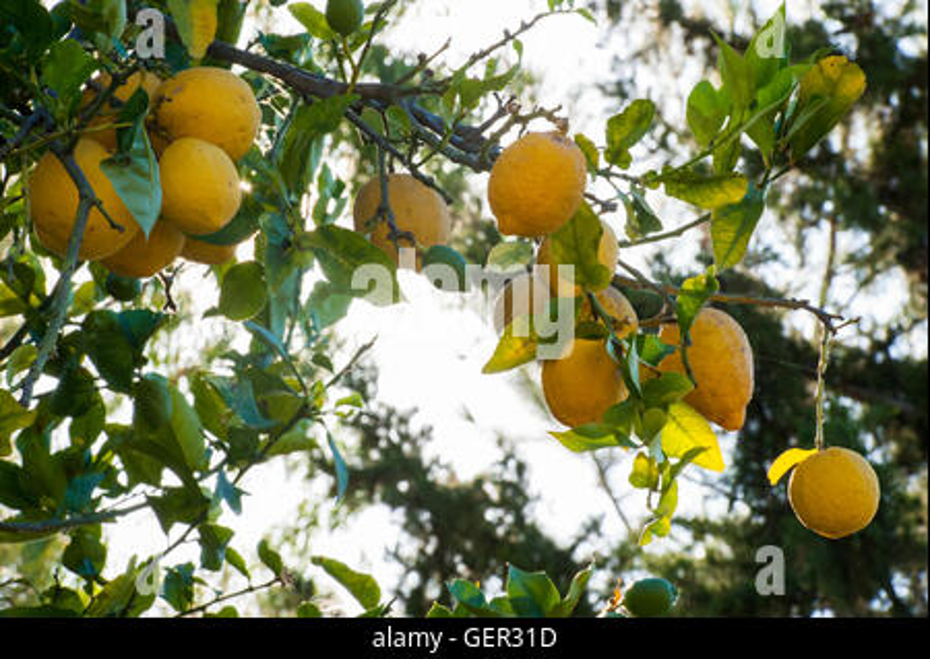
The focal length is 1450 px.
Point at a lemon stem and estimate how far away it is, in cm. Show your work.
Position in the image: (821, 385)
Edges: (817, 449), (825, 329)
Size in pixels = sqrt((825 - 817)^2 + (449 - 329)^2) = 120 px
Real size: about 9.2 cm
Depth = focal length * real size / size in pixels = 1450 * 9.2 / 120 = 111.2 cm
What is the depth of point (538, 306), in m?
1.050
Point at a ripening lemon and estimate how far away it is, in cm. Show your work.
Position in the image: (716, 366)
Edges: (699, 312), (736, 428)
Size in pixels = sqrt((736 - 699)^2 + (428 - 312)^2) = 122 px
Real size: about 8.9 cm
Depth = focal length * real size / size in pixels = 1450 * 8.9 / 122 = 105.8 cm
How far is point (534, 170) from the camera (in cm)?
100.8
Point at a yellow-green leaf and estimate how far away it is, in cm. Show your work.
Position in the image: (829, 96)
Edges: (792, 158), (848, 60)
Size in pixels = sqrt((848 - 792)^2 + (158 - 60)^2) = 113 px
Real size: about 8.4 cm
Depth = focal length * real size / size in pixels = 1450 * 8.4 / 113 = 107.8 cm
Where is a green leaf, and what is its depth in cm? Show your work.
Position in the image: (137, 168)
Edges: (131, 98), (147, 236)
Size in pixels = sqrt((147 - 131)^2 + (236 - 98)^2) = 139 px
Real size: about 9.3 cm
Depth = focal length * real size / size in pixels = 1450 * 9.3 / 139 = 97.0 cm
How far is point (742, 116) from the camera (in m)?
1.052
